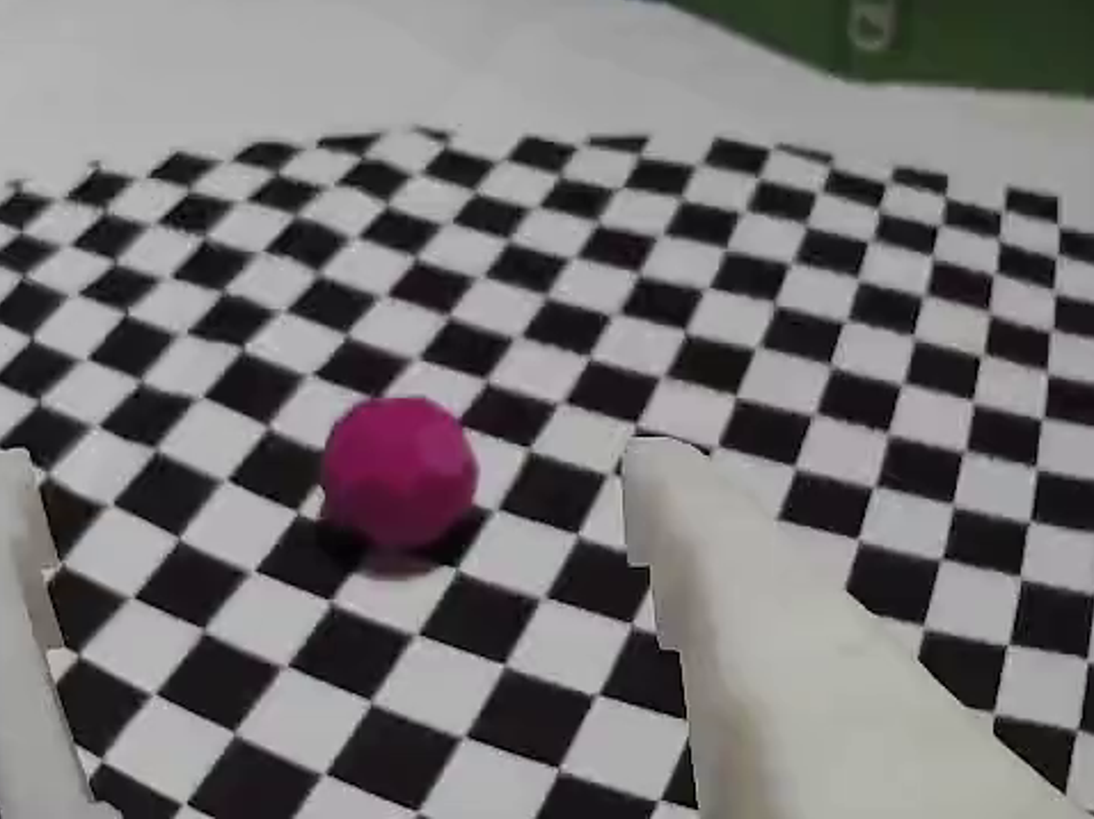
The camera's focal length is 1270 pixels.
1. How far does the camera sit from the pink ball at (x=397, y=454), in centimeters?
25.2
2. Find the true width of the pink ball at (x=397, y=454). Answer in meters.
0.032
